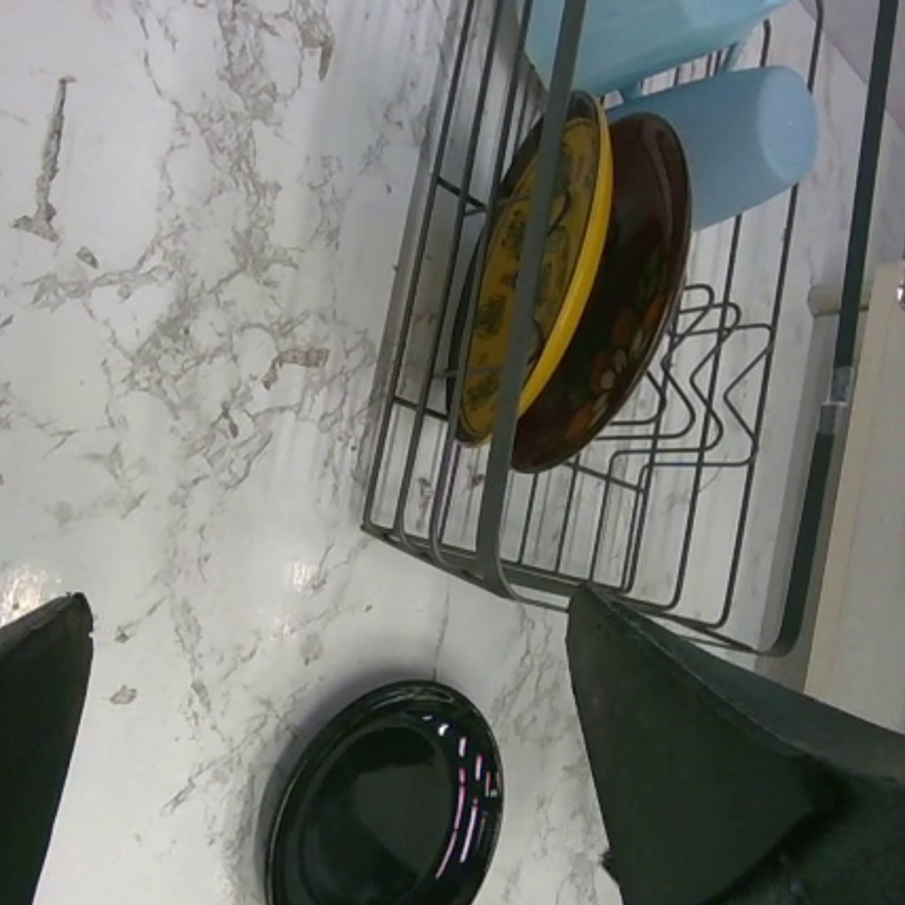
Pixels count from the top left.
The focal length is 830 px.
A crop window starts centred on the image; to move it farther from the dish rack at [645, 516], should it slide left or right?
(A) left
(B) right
A

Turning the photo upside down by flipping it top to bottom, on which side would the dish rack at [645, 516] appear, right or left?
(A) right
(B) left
A

